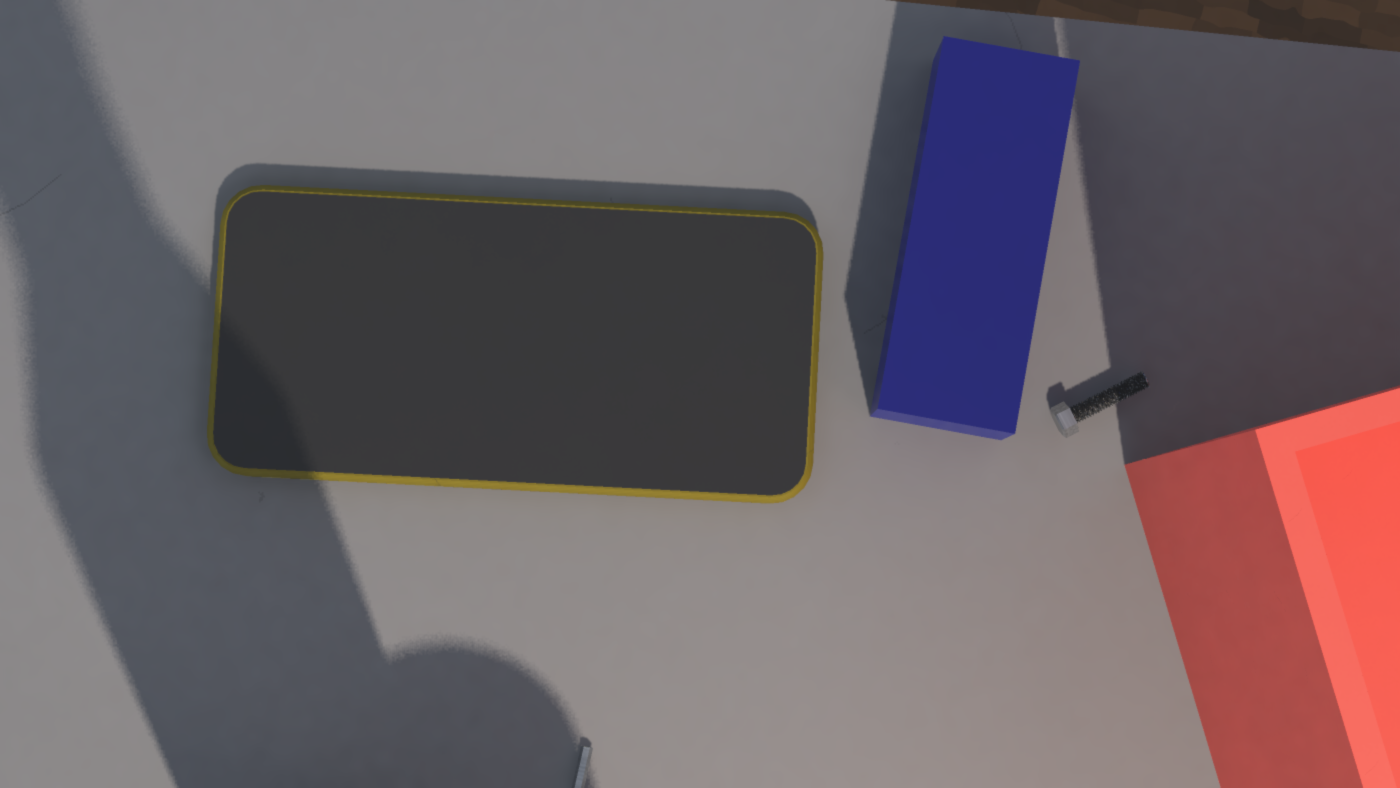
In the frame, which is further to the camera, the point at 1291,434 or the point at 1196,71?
the point at 1196,71

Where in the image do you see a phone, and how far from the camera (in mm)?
(515, 344), 709 mm

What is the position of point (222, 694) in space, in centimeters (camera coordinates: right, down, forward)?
(-12.7, 8.0, 71.1)

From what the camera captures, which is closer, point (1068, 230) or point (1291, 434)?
point (1291, 434)

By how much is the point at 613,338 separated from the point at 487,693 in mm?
100

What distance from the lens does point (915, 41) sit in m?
0.72

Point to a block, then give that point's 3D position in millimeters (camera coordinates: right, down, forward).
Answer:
(975, 239), at (71, -40, 687)

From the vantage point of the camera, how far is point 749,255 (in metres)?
0.71

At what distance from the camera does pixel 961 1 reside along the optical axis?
1620 millimetres

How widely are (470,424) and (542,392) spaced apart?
0.02 meters

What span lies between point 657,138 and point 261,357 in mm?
121

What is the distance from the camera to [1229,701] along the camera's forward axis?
2.167 feet

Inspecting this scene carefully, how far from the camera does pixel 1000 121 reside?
68.9 cm

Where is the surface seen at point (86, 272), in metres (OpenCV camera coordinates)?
(-0.165, -0.033, 0.719)

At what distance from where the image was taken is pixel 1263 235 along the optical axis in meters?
0.72

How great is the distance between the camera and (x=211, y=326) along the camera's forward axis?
718 millimetres

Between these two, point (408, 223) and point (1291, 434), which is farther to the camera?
point (408, 223)

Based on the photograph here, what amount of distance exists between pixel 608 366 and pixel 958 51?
0.405 feet

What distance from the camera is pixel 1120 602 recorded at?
0.71 metres
